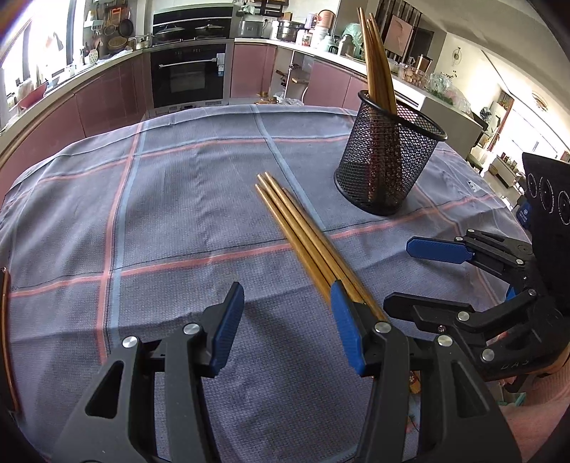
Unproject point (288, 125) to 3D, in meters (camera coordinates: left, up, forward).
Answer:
(-0.002, 0.145, 0.281)

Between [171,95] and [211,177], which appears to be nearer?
[211,177]

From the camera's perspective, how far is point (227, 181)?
191mm

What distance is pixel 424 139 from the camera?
0.134 m

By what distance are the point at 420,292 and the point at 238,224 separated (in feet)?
0.512

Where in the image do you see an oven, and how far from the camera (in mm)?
(189, 75), 1613 mm

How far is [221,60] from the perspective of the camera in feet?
5.258

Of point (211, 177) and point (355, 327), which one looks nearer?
point (355, 327)

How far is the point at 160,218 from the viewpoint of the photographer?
0.500 feet

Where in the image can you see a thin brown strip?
(5,338)

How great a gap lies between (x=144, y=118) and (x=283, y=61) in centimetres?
148.1

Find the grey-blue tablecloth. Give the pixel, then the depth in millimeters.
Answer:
[160, 214], 155 millimeters

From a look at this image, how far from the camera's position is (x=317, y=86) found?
1085 mm

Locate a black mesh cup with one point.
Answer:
(388,160)

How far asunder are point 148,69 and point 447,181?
7.821 feet

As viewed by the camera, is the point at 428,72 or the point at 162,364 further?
the point at 428,72

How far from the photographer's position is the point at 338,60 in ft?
2.660

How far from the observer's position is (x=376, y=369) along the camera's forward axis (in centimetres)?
6.0

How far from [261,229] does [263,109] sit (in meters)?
0.218

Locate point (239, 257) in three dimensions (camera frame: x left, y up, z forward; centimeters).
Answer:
(3.2, -1.9, 14.6)

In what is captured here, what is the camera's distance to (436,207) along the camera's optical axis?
0.224 meters
